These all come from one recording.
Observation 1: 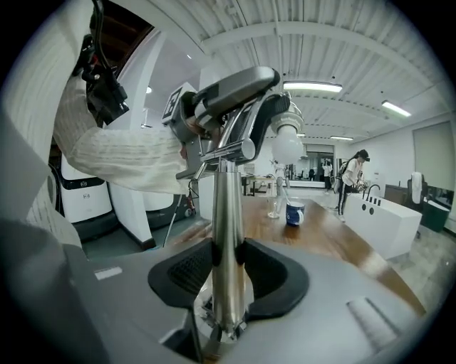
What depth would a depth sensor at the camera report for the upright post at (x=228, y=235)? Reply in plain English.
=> The picture puts the upright post at (x=228, y=235) at a depth of 9.3 cm.
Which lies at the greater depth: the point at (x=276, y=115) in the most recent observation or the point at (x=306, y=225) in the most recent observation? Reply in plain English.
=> Of the point at (x=276, y=115) in the most recent observation and the point at (x=306, y=225) in the most recent observation, the one farther from the camera is the point at (x=306, y=225) in the most recent observation.
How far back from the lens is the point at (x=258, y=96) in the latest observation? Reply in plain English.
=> The point at (x=258, y=96) in the latest observation has a depth from the camera of 8.8 cm.
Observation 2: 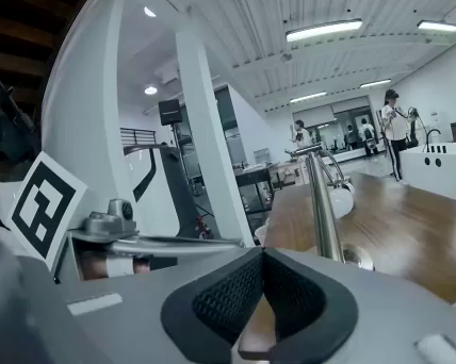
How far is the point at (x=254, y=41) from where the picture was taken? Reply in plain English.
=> From where the picture was taken, the point at (x=254, y=41) is about 203.7 cm away.
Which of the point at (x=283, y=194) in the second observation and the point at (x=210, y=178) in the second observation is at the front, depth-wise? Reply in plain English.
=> Looking at the point at (x=283, y=194) in the second observation and the point at (x=210, y=178) in the second observation, what sits nearer the lens is the point at (x=283, y=194) in the second observation.
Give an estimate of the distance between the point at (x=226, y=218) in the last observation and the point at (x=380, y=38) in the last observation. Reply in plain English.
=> A string stretched from the point at (x=226, y=218) in the last observation to the point at (x=380, y=38) in the last observation would measure 435.6 cm.
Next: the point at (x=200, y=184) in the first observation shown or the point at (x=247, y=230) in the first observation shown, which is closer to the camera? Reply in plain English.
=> Between the point at (x=200, y=184) in the first observation shown and the point at (x=247, y=230) in the first observation shown, the lens is nearest to the point at (x=247, y=230) in the first observation shown.
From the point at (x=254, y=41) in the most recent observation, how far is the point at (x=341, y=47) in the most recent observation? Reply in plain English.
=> The point at (x=254, y=41) in the most recent observation and the point at (x=341, y=47) in the most recent observation sit about 179.6 cm from each other.
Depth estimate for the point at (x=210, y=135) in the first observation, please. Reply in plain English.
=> The scene depth at the point at (x=210, y=135) in the first observation is 15.8 cm.
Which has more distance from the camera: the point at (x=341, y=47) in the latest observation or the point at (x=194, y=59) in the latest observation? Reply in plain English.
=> Of the point at (x=194, y=59) in the latest observation and the point at (x=341, y=47) in the latest observation, the one farther from the camera is the point at (x=341, y=47) in the latest observation.
